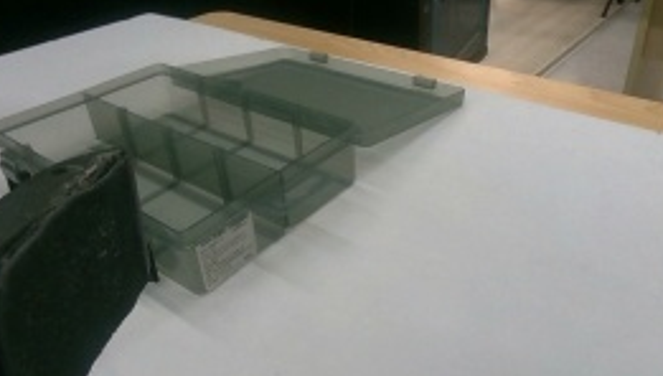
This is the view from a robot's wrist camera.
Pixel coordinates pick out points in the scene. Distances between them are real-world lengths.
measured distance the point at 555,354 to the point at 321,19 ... 133.9 cm
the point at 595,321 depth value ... 23.7 cm
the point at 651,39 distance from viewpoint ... 139.7 cm
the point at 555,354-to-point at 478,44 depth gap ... 186.2 cm
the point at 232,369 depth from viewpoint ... 23.7 cm
